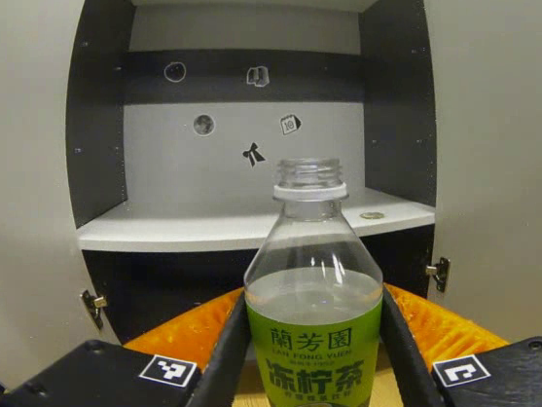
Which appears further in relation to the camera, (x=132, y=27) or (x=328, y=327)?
(x=132, y=27)

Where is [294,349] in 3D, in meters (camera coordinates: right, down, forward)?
(0.007, 0.069, 0.118)

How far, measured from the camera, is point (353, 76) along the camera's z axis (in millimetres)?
602

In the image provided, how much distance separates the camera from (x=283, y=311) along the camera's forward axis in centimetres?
12.0

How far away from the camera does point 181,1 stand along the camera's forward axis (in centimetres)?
48.3

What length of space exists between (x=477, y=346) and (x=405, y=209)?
392mm

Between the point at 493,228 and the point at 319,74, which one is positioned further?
the point at 319,74

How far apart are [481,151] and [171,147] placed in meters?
0.522

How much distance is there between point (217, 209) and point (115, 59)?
0.340 meters

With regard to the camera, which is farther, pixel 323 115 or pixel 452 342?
pixel 323 115

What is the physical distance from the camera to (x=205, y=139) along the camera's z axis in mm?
590

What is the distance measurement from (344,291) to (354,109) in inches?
23.10

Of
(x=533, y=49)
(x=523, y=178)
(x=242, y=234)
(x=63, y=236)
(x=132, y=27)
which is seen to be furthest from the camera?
(x=132, y=27)

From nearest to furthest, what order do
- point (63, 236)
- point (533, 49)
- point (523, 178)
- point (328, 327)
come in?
point (328, 327), point (533, 49), point (523, 178), point (63, 236)

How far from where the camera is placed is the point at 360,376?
0.128 metres

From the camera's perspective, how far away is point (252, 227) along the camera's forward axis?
415 mm

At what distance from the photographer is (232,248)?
14.53 inches

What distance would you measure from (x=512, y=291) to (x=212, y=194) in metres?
0.538

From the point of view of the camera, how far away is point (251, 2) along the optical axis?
1.676ft

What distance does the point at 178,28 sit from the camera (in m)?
0.516

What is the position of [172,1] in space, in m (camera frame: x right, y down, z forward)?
(-0.218, -0.431, 0.478)

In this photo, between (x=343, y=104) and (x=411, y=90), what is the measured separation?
0.657ft

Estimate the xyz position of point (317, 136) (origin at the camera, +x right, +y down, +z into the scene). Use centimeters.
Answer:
(9.4, -15.4, 62.5)
